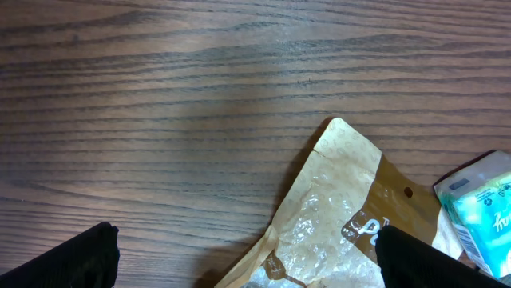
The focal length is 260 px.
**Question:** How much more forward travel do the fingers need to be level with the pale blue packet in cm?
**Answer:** 7

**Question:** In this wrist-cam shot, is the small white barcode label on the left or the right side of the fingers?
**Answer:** right

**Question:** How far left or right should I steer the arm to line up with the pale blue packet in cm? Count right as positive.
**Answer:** 14

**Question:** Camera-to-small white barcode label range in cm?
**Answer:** 18

